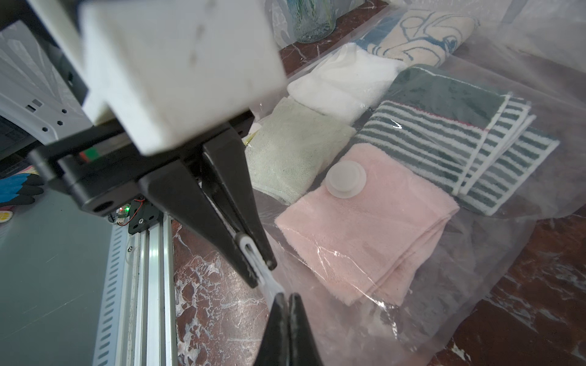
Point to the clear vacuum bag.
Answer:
(507, 260)

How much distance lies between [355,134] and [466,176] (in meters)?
0.153

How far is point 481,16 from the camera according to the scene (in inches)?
16.82

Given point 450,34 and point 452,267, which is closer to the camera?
point 452,267

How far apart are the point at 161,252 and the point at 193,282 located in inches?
3.73

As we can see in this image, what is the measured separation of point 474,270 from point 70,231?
0.741 m

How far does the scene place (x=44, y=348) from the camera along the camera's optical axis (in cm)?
33.5

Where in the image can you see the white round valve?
[345, 178]

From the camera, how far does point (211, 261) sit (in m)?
0.333

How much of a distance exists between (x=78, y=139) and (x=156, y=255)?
34.9 centimetres

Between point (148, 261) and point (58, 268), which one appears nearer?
point (148, 261)

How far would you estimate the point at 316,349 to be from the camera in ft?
0.209

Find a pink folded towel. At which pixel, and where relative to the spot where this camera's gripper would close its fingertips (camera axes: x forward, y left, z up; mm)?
(364, 241), offset (141, -88, -10)

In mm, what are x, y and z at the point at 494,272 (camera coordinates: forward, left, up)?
(226, -229, -90)

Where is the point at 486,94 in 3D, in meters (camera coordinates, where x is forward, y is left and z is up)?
(0.296, -0.288, 0.121)

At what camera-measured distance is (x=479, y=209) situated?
9.66 inches

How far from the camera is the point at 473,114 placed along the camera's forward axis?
0.939 feet

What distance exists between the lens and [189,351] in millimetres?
275

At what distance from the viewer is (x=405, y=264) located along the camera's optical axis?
0.729 ft

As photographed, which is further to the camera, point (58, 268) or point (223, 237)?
point (58, 268)
